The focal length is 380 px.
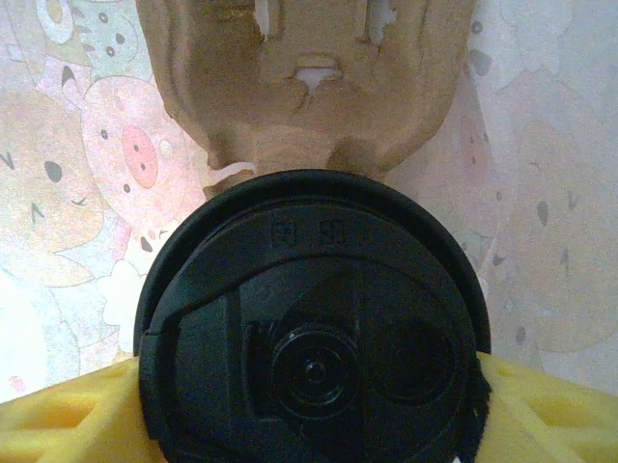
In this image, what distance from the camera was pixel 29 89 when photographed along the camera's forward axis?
0.553ft

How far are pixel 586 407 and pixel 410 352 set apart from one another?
0.101ft

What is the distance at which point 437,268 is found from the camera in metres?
0.080

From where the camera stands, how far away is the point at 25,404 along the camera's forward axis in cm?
6.8

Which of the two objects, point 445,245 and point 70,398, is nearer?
point 70,398

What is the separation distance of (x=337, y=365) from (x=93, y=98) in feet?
0.536

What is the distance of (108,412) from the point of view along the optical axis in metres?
0.065

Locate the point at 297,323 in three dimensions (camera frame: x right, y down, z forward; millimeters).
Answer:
(-1, 18, 75)

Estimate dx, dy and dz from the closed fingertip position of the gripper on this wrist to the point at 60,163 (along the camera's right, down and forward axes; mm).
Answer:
(-117, -68, 85)

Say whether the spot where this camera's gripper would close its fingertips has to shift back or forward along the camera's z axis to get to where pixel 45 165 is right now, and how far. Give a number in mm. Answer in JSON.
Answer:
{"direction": "forward", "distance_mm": 85}

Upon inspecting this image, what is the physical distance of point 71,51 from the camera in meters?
0.163

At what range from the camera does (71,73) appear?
166 millimetres

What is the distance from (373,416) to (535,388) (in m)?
0.031

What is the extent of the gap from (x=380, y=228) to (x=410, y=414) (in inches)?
1.50

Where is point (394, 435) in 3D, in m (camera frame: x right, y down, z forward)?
(0.018, 0.040, 0.075)

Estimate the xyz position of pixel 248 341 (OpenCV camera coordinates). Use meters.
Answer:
(-0.011, 0.022, 0.075)

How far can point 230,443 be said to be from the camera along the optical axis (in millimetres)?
74

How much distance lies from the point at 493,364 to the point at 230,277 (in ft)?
0.195

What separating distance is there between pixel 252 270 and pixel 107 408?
0.115 ft

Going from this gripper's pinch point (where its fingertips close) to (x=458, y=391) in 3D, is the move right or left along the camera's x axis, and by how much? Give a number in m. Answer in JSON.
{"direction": "right", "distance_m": 0.030}

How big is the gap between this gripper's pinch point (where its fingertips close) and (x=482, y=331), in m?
0.044

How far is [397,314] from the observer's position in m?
0.077

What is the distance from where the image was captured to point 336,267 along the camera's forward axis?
0.077 meters
